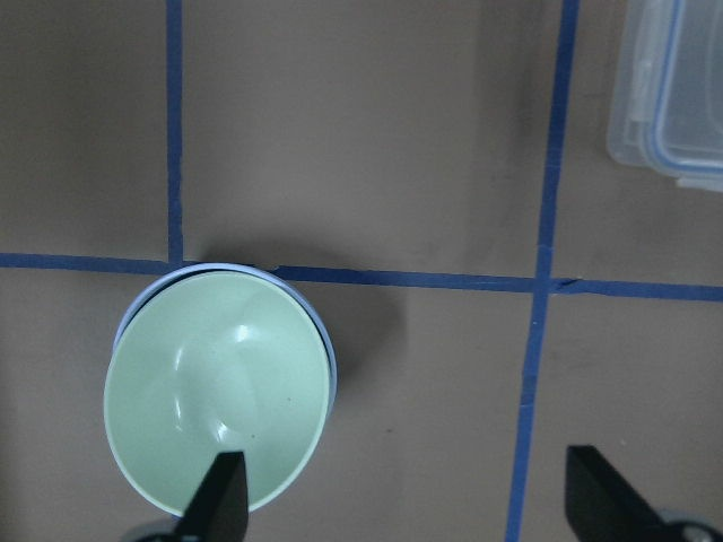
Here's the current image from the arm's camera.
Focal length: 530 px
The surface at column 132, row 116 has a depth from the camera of 341 millimeters.
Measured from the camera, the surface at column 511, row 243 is 340 millimeters away.
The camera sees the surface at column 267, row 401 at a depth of 352 millimeters.
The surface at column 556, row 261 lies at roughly 340 millimeters from the camera.
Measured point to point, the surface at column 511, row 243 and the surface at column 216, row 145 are 201 millimeters apart.
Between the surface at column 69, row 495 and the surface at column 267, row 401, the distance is 182 millimeters.
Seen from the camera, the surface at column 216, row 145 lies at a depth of 341 millimeters.
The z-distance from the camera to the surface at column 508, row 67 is 321 millimeters.
